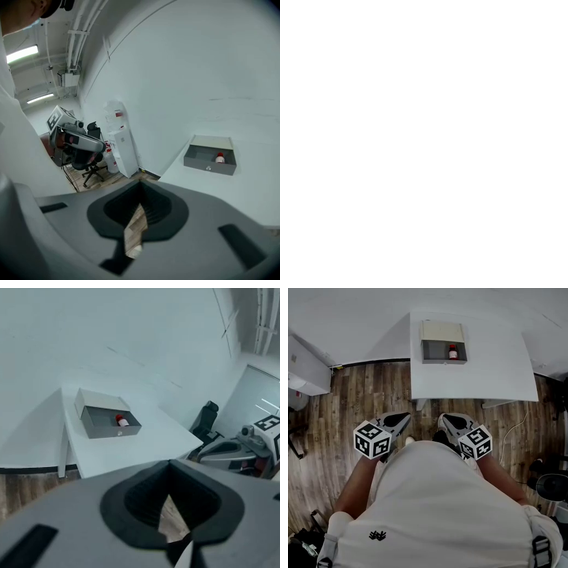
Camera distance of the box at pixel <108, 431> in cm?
40.9 cm.
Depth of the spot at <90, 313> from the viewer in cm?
37.4 cm.
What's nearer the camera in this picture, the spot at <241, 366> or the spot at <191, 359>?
The spot at <191, 359>.
